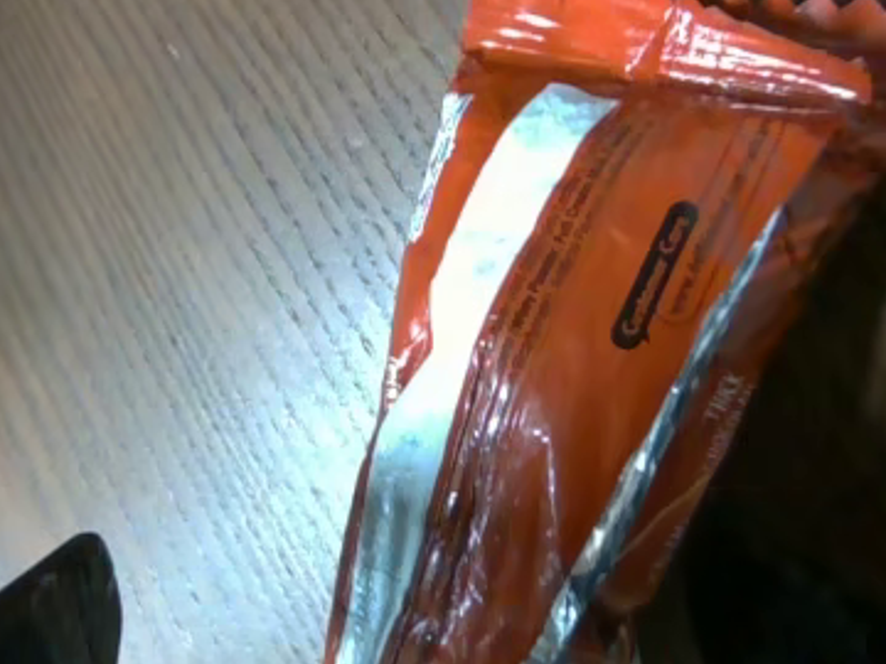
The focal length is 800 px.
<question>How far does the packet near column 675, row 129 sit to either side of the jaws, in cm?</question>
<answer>That's 2.9 centimeters right.</answer>
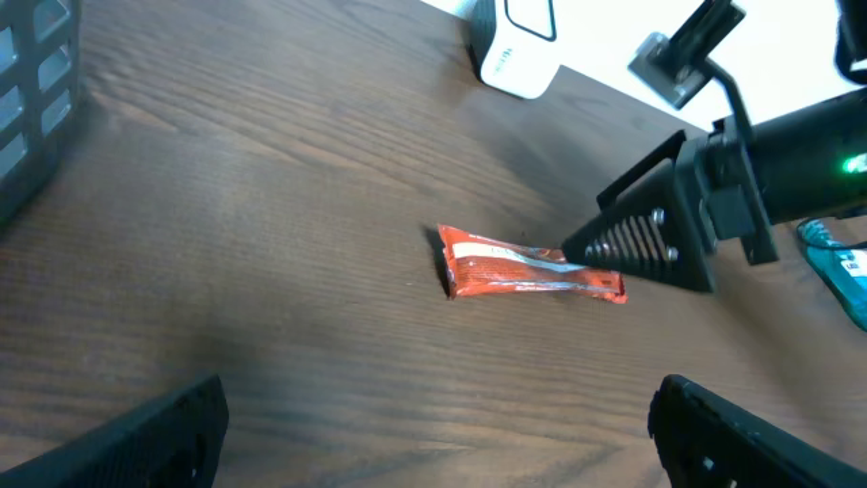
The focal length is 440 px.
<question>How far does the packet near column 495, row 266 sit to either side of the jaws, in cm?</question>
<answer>That's 3.9 centimeters right.</answer>
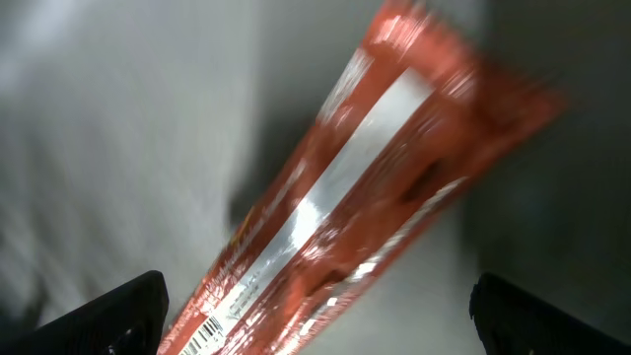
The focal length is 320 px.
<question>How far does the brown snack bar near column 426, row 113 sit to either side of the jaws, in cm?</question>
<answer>That's 3.2 centimeters right.</answer>
